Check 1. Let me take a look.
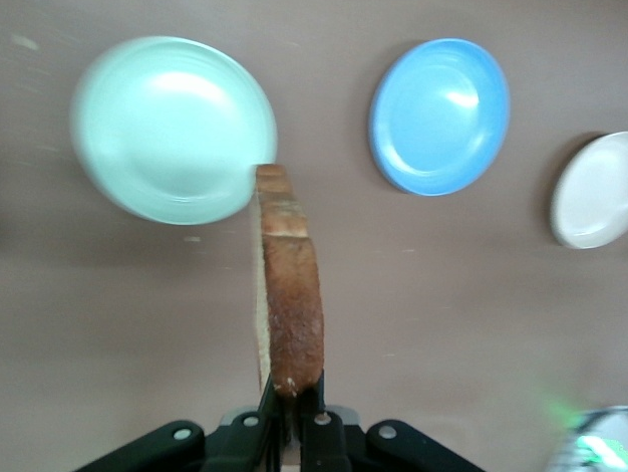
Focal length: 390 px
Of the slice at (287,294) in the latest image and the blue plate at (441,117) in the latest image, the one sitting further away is the blue plate.
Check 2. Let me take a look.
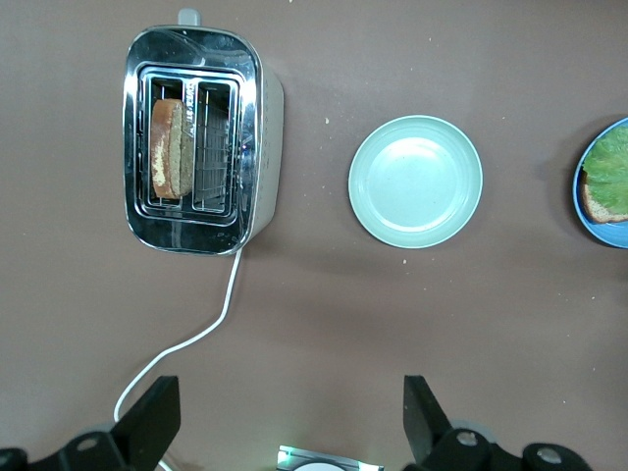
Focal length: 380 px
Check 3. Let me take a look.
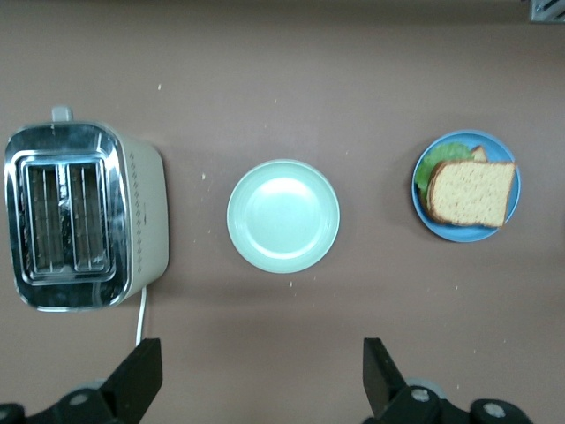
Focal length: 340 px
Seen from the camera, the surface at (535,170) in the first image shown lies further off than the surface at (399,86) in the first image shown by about 0.11 m.
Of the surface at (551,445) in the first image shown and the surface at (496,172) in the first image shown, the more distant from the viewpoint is the surface at (551,445) in the first image shown.
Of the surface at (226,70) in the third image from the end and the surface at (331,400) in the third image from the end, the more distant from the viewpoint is the surface at (331,400) in the third image from the end.
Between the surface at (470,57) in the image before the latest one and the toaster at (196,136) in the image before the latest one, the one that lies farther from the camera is the surface at (470,57) in the image before the latest one.
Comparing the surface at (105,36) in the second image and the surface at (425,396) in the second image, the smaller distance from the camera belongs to the surface at (425,396) in the second image.
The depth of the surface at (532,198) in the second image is 0.59 m.
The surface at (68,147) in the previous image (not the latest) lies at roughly 0.61 m from the camera.
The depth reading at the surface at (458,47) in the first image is 0.48 m.
